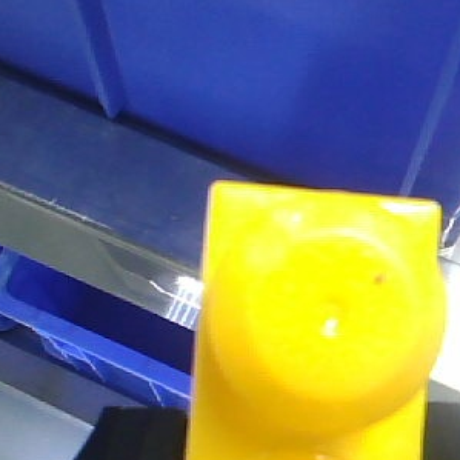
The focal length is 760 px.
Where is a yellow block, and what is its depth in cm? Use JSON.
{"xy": [319, 320], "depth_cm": 8.4}
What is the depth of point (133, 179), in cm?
24.9
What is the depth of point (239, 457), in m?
0.095
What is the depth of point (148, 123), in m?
0.259
